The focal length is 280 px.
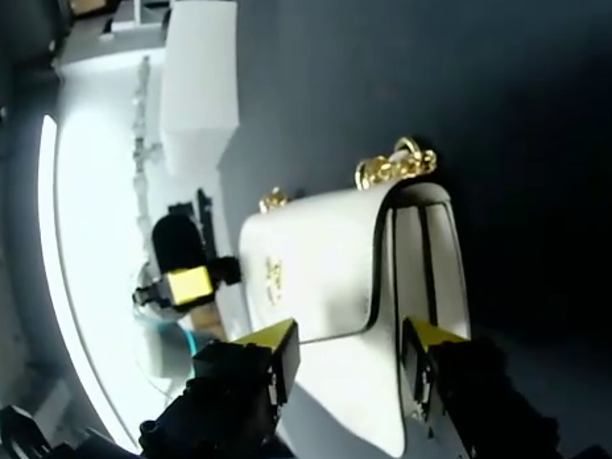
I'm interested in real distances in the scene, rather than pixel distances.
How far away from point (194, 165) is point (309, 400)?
602mm

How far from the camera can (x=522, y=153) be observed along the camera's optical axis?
81 mm

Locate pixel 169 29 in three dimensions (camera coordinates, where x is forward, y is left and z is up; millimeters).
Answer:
(394, 285, 374)

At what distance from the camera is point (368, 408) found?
0.366 feet

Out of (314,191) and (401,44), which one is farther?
(314,191)

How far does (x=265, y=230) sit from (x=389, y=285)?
0.121 metres

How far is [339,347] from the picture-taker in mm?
127

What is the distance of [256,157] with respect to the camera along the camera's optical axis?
0.385 meters

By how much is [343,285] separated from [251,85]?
1.227ft

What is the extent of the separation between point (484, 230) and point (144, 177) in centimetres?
216.5

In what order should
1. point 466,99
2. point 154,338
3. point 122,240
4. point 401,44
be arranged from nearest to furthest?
point 466,99
point 401,44
point 154,338
point 122,240

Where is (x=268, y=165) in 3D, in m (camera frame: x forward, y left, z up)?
(0.343, 0.048, 0.079)

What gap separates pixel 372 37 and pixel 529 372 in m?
0.206

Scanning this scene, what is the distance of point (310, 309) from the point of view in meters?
0.137

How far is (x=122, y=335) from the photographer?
1802 mm

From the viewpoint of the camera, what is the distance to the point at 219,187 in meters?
0.743

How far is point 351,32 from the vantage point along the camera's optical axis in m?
0.159

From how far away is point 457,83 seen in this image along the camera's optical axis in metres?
0.101

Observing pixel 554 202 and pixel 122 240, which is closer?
pixel 554 202

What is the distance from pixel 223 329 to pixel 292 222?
8.785 ft

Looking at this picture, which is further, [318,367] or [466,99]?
[318,367]

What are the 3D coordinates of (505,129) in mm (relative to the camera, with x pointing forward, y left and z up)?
(85, -78, 40)

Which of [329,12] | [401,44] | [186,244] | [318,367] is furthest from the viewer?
[186,244]
